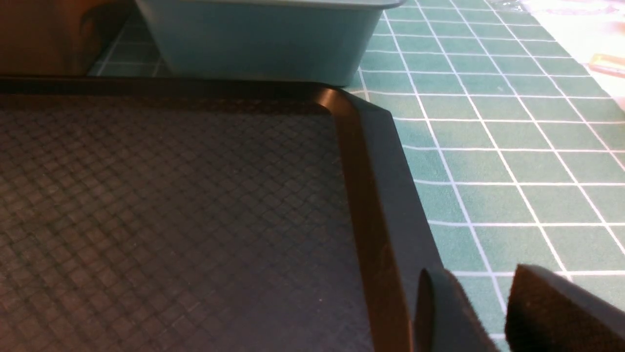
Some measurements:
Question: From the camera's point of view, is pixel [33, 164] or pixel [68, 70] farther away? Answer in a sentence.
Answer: Of pixel [68, 70] and pixel [33, 164], the one with the larger depth is pixel [68, 70].

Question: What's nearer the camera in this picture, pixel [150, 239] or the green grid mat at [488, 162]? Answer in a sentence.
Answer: Comparing pixel [150, 239] with the green grid mat at [488, 162], the nearer to the camera is pixel [150, 239].

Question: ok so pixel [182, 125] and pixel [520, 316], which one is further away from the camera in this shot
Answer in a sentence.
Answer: Of pixel [182, 125] and pixel [520, 316], the camera is farther from pixel [182, 125].

